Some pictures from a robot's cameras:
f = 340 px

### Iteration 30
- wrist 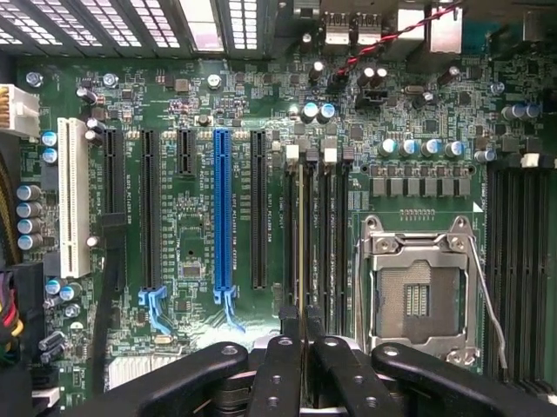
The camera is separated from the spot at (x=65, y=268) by 18.2cm.
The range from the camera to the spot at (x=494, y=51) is 20.3cm.
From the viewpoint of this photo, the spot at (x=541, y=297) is 21.0cm away.

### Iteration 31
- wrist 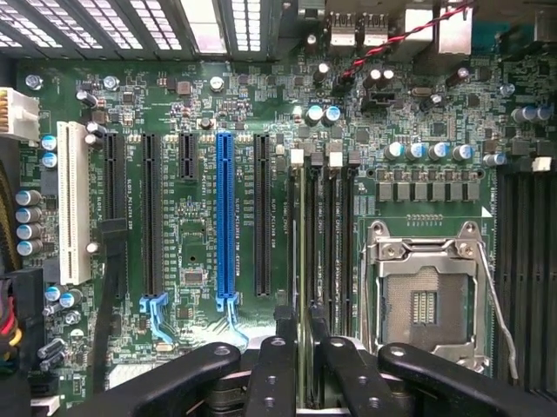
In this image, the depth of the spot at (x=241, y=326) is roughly 19.8cm.

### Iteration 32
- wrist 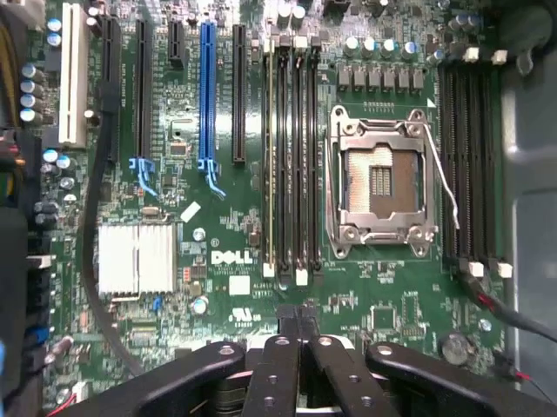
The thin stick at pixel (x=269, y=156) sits 22.5cm from the camera.

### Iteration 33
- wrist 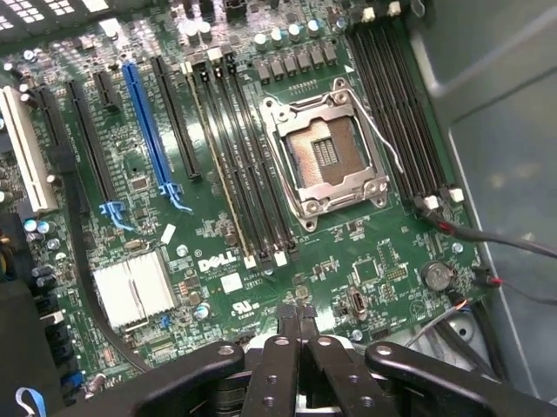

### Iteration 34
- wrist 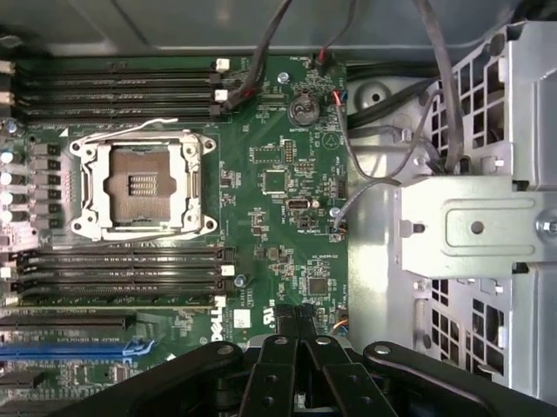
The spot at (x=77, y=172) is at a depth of 24.0cm.
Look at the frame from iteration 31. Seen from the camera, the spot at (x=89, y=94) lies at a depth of 18.4cm.
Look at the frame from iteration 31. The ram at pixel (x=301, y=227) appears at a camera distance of 19.3cm.
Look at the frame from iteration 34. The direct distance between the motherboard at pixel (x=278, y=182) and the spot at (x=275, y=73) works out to 7.7cm.
